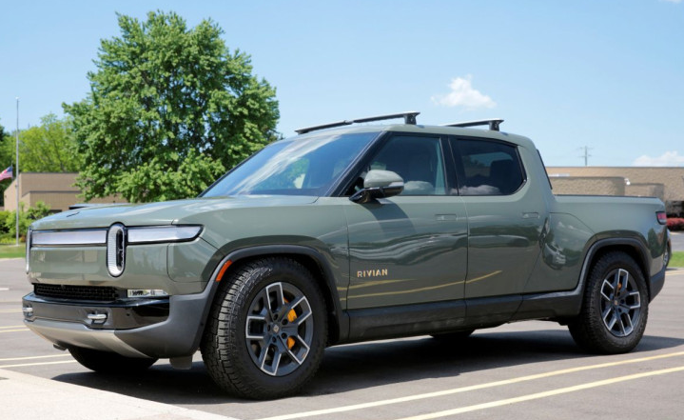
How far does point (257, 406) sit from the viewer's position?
17.8 ft

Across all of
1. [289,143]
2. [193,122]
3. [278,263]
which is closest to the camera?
[278,263]

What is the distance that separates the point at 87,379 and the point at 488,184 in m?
3.54

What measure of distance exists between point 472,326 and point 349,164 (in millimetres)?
1660

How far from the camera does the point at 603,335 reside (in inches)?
303

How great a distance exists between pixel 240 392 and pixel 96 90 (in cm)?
4160

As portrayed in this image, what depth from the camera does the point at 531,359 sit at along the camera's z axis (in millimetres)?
7655

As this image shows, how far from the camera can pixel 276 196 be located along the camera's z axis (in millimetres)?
6168

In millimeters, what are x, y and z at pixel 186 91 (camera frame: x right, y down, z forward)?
(-7796, -5931, 43568)

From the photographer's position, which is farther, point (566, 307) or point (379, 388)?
point (566, 307)

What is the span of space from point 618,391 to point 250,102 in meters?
38.8

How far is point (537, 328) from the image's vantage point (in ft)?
35.1

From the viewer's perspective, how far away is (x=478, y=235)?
675cm

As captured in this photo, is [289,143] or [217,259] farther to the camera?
[289,143]

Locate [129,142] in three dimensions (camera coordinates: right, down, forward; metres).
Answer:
(-10.59, -3.37, 43.25)

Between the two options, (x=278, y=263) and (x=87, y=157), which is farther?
(x=87, y=157)

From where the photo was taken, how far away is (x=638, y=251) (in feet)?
26.9

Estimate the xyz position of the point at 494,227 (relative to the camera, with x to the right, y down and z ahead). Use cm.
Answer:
(121, 14, 687)

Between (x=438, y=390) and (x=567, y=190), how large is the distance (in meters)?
58.5

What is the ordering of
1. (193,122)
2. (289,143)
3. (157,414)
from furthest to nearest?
(193,122)
(289,143)
(157,414)

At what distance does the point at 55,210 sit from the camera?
7442cm

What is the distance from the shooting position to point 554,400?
18.4ft

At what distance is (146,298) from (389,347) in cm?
385
